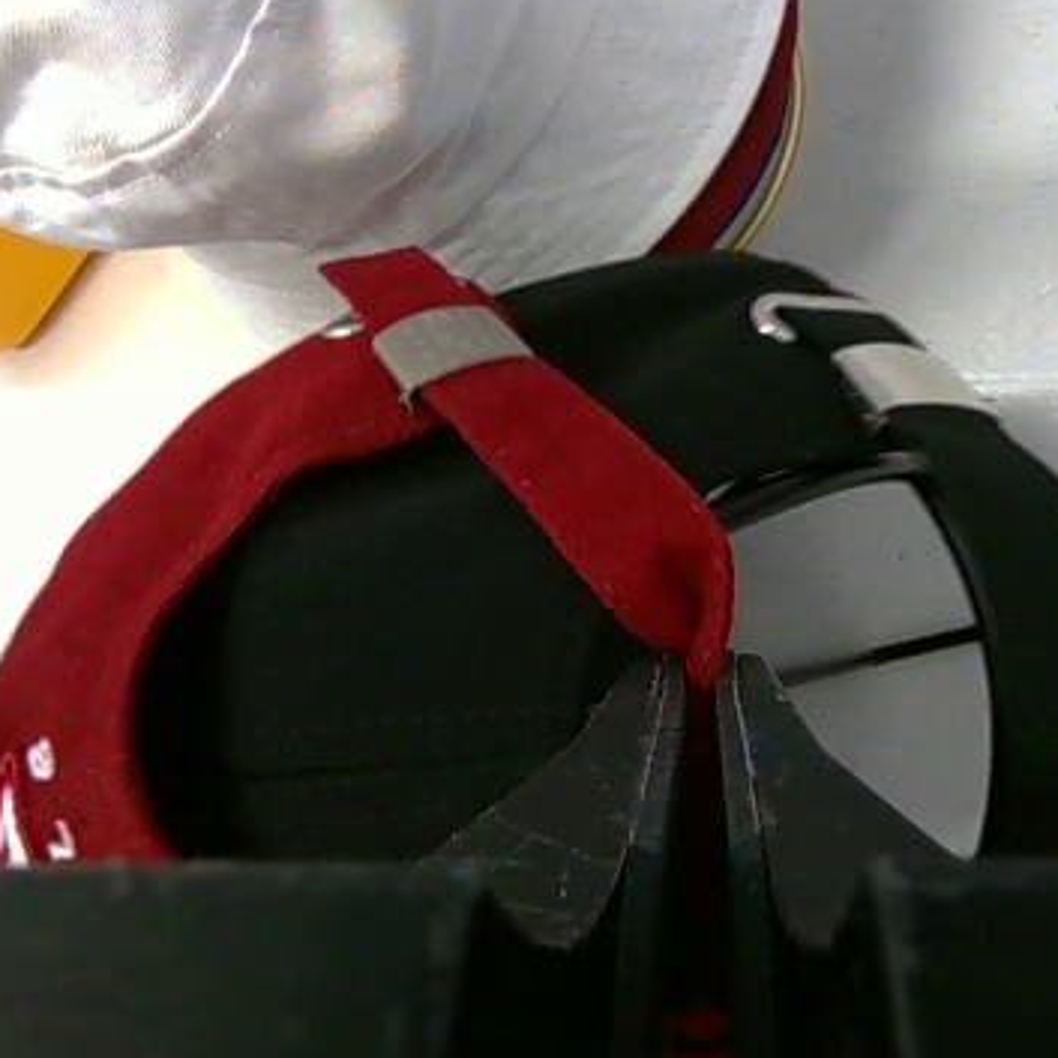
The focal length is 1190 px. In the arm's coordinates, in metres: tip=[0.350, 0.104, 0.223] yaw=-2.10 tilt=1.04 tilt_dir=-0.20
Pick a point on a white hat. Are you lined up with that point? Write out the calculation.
White hat: pixel (274, 34)
Where the gripper would land if it went straight down: (1052, 632)
Error right in the picture ≈ -0.098 m
Error up in the picture ≈ 0.113 m
Picture right, in the arm's axes = (cos(yaw), sin(yaw)) = (cos(-2.10), sin(-2.10)) = (-0.505, -0.863)
Picture up, in the arm's axes = (-sin(yaw), cos(yaw)) = (0.863, -0.505)
Move = error right × picture right + error up × picture up = -0.098 × (-0.505, -0.863) + 0.113 × (0.863, -0.505) = (0.147, 0.028) m
Target = tip + move = (0.350, 0.104) + (0.147, 0.028) = (0.497, 0.132) m
Distance to move = √(0.147² + 0.028²) = 0.150 m
Lined up (within 0.02 m)? 0.150 ≥ 0.02, so no
